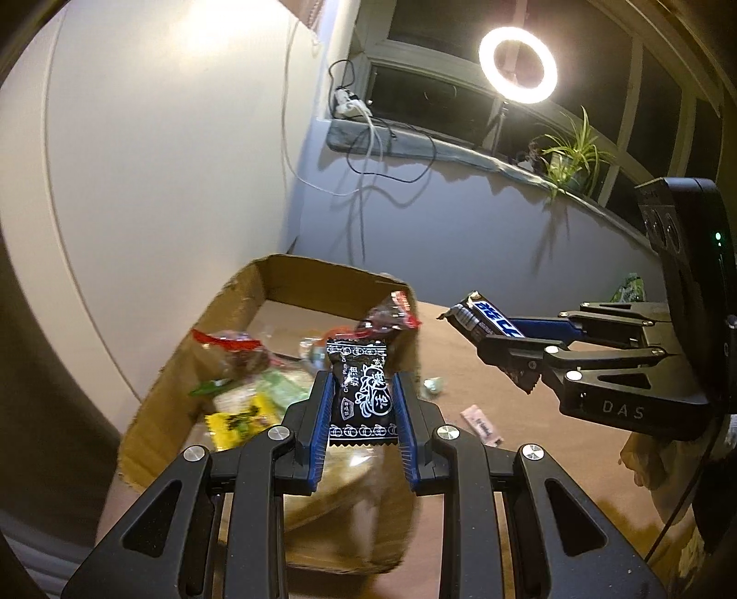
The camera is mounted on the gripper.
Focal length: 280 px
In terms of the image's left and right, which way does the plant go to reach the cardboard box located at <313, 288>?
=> Left.
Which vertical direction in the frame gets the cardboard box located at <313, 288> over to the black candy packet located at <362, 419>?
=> Down.
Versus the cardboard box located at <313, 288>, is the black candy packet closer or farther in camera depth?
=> Closer.
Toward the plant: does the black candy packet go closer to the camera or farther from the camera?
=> Farther.
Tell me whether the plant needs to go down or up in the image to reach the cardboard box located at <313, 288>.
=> Down.
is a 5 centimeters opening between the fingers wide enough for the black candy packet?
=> Yes.
